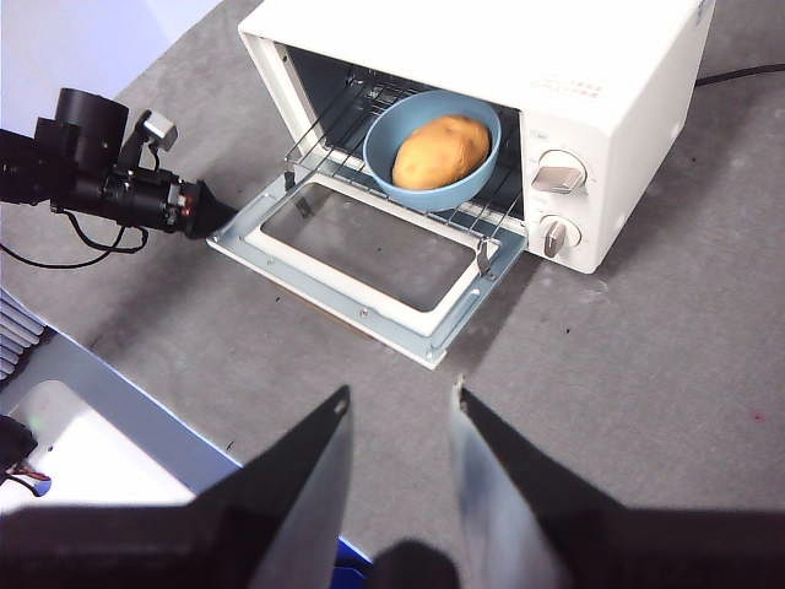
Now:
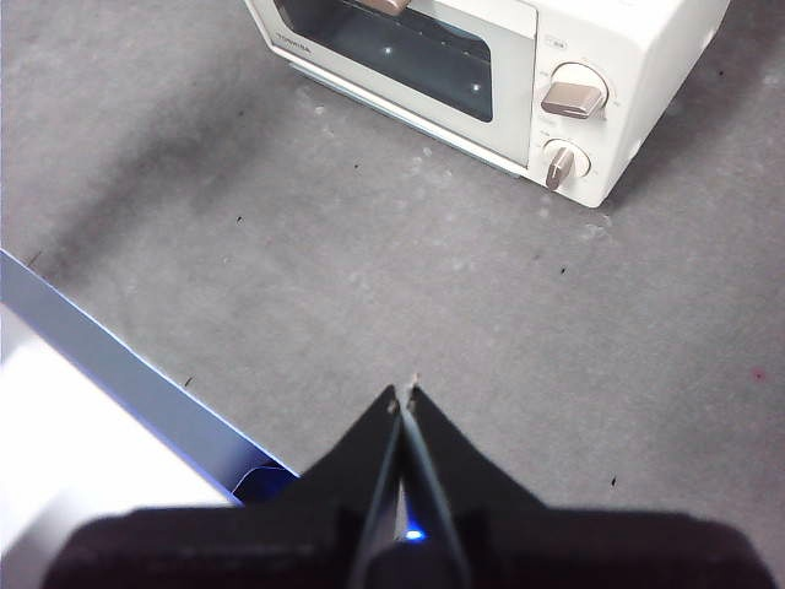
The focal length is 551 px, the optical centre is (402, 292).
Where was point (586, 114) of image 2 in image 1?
[569, 189]
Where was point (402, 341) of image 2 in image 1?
[425, 400]
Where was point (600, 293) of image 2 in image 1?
[603, 349]
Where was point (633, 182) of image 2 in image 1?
[624, 252]
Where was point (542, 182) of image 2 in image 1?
[542, 252]
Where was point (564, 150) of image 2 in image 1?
[557, 223]
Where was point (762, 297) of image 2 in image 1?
[751, 346]
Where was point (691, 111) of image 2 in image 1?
[670, 191]
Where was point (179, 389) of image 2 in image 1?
[221, 453]
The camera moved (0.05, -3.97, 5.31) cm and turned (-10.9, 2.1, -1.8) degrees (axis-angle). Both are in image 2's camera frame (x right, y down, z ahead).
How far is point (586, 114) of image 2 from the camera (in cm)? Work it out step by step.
Match in image 1: (569, 189)
Lens distortion: small
Corrected for the turn = (569, 189) rotated by (10.9, -2.1, 1.8) degrees = (561, 82)
Shift in y = 82 - 114 = -32 px
Pixels from centre = 82 - 292 = -210 px
Depth = (focal length * move down - pixels from centre * move ahead) / shift = (551 * (-3.97) - (-210) * 5.31) / (-32) = (-2187.47 - (-1115.1)) / (-32) = -1072.37 / (-32) = 33.5 cm
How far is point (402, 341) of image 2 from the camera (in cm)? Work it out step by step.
Match in image 1: (425, 400)
Lens distortion: small
Corrected for the turn = (425, 400) rotated by (10.9, -2.1, 1.8) degrees = (403, 294)
Shift in y = 294 - 341 = -47 px
Pixels from centre = 294 - 292 = 2 px
Depth = (focal length * move down - pixels from centre * move ahead) / shift = (551 * (-3.97) - 2 * 5.31) / (-47) = (-2187.47 - 10.62) / (-47) = -2198.09 / (-47) = 46.8 cm
